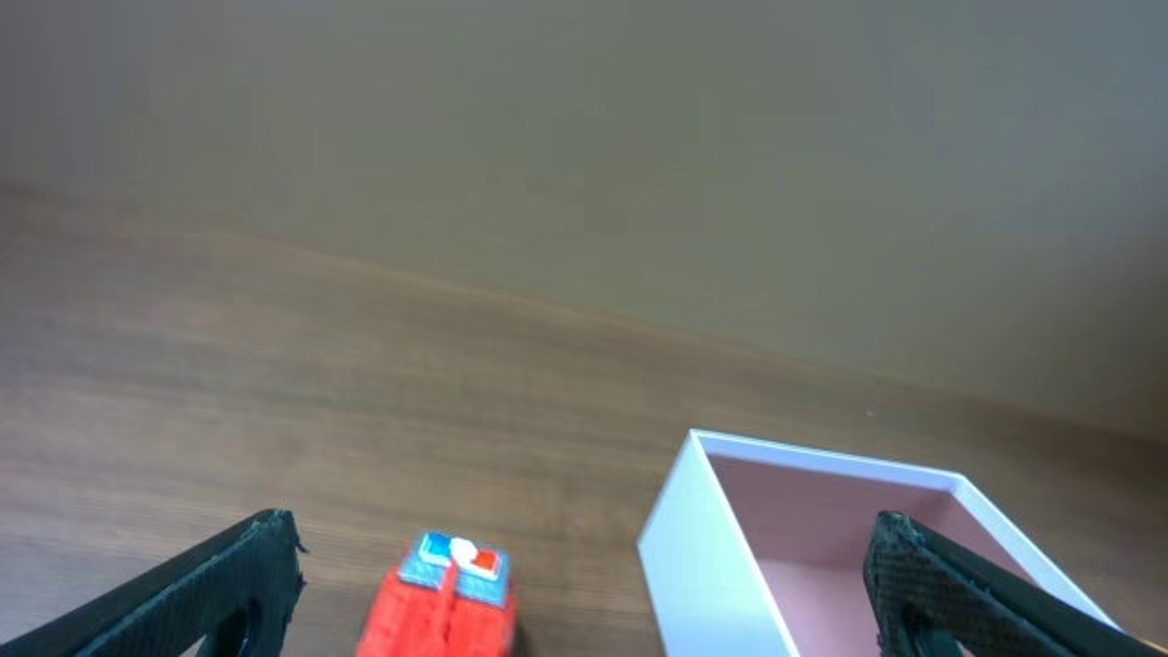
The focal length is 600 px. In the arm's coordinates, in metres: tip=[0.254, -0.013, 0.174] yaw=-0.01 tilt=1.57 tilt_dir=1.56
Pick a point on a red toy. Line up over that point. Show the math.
Red toy: at (444, 604)
Spot straight below the gripper: below the image
Error right in the image ≈ -0.017 m
Error up in the image ≈ 0.075 m
Image right, in the arm's axes = (cos(yaw), sin(yaw)) = (cos(-0.01), sin(-0.01)) = (1.000, -0.010)
Image up, in the arm's axes = (-sin(yaw), cos(yaw)) = (0.010, 1.000)
Move = error right * image right + error up * image up = -0.017 * (1.000, -0.010) + 0.075 * (0.010, 1.000) = (-0.016, 0.075) m
Goal = tip + move = (0.254, -0.013) + (-0.016, 0.075) = (0.238, 0.062) m
Distance to move = sqrt((-0.016)^2 + 0.075^2) = 0.077 m
Lined up already (within 0.02 m)? 0.077 >= 0.02, so no
